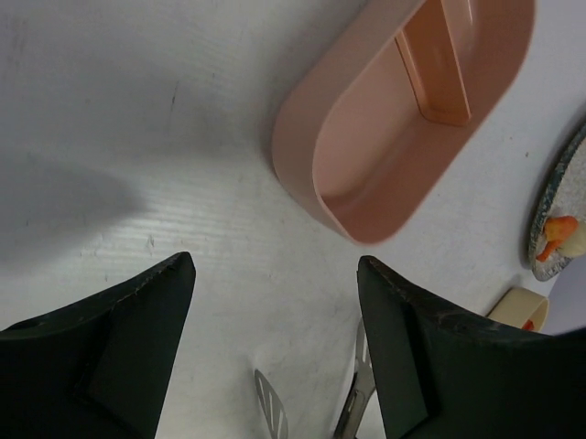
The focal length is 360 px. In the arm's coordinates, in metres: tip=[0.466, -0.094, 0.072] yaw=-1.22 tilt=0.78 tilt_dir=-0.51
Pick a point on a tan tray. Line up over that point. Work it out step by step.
Tan tray: at (381, 116)
Spot straight below the gripper: (211, 219)
Error right in the picture ≈ 0.123 m
Error up in the picture ≈ 0.045 m
Picture right, in the arm's axes = (cos(yaw), sin(yaw)) = (cos(-1.22), sin(-1.22)) = (0.344, -0.939)
Picture up, in the arm's axes = (-sin(yaw), cos(yaw)) = (0.939, 0.344)
Move = error right × picture right + error up × picture up = 0.123 × (0.344, -0.939) + 0.045 × (0.939, 0.344) = (0.085, -0.100) m
Goal = tip + move = (0.466, -0.094) + (0.085, -0.100) = (0.551, -0.194) m
Length of the move = √(0.085² + (-0.100)²) = 0.131 m
Lined up to begin with (within 0.02 m)? 0.131 ≥ 0.02, so no
